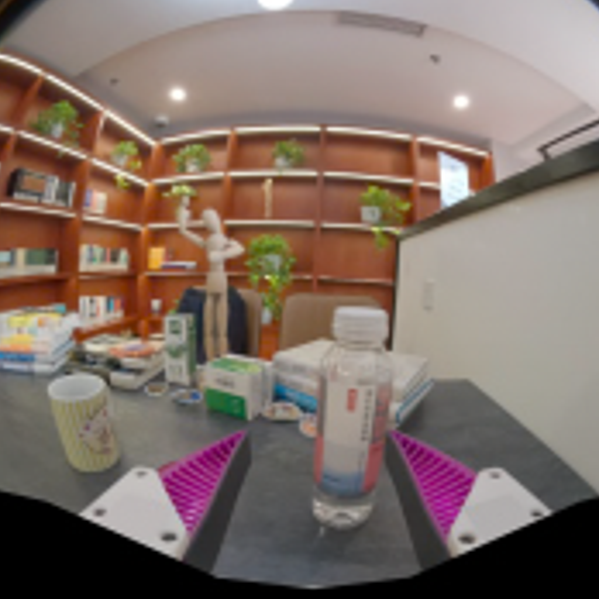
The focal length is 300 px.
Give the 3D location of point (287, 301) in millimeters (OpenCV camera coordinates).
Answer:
(-46, 6, 1138)

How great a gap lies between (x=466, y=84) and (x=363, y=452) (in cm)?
252.8

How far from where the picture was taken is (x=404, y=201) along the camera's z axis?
96.81 inches

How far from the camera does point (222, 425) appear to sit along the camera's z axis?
404 millimetres

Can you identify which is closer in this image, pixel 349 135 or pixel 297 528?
pixel 297 528

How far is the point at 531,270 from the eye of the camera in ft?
1.30

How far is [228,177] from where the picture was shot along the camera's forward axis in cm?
241.0

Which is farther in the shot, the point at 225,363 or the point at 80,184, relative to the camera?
the point at 80,184

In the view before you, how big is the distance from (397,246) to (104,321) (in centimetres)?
230.2

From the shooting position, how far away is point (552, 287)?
0.34 metres

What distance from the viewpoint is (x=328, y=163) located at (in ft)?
8.17

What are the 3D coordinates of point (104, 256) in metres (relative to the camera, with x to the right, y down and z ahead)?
(-1.657, -0.385, 2.146)

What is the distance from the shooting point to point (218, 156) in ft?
8.39

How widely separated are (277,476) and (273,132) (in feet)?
9.00

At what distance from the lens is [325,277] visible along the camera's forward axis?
2.50m

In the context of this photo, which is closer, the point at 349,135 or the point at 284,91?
the point at 284,91

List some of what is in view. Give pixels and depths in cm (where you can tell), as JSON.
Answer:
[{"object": "grey table", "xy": [273, 518], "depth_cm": 22.6}, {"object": "clear plastic water bottle", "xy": [349, 414]}, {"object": "pale paper cup", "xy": [84, 421], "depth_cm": 23.1}, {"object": "white partition wall", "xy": [566, 311], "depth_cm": 30.1}]

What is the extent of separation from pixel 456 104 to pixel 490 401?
247.6cm
